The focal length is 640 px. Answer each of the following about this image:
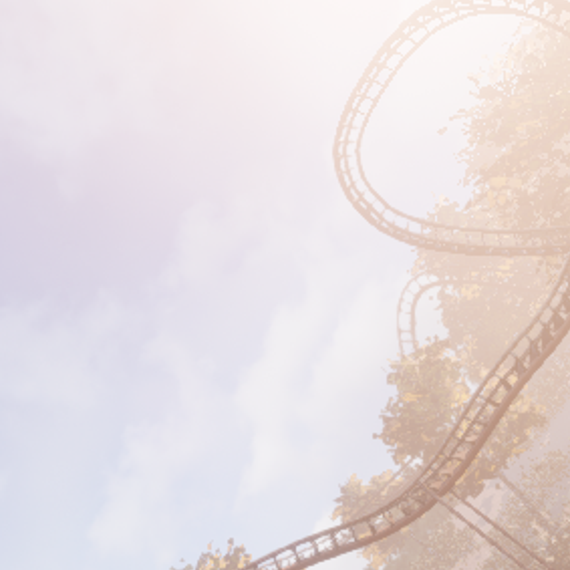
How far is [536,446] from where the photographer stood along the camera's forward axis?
231 ft

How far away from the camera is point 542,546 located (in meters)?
48.0

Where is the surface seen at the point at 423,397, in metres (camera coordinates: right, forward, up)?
(9.84, 48.23, -8.29)

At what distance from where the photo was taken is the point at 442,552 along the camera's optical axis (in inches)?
2732

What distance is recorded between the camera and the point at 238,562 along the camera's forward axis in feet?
186

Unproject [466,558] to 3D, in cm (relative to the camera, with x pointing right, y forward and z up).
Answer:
(1695, 6347, -2631)

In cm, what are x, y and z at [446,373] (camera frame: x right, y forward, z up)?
(1125, 4755, -641)

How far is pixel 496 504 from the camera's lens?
67.8 meters

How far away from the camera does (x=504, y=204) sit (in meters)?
42.0

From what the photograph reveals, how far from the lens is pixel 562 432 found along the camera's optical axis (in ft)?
213

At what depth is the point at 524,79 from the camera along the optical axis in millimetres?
37417

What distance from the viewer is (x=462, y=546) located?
65.5 meters
